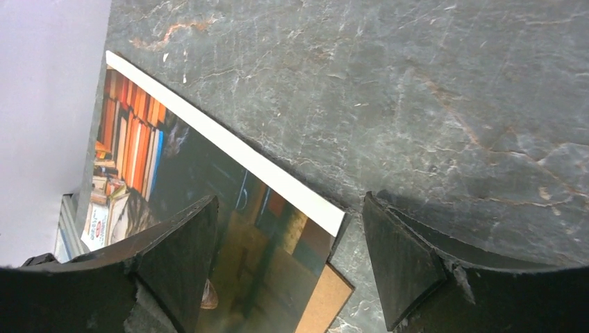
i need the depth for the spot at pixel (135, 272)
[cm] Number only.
7.1

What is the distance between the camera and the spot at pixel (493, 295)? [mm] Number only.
53

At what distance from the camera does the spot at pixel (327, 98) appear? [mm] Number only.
170

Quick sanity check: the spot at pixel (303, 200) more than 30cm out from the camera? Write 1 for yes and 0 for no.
0

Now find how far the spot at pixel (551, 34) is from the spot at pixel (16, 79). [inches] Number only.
23.8

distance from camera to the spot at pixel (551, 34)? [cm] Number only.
10.6

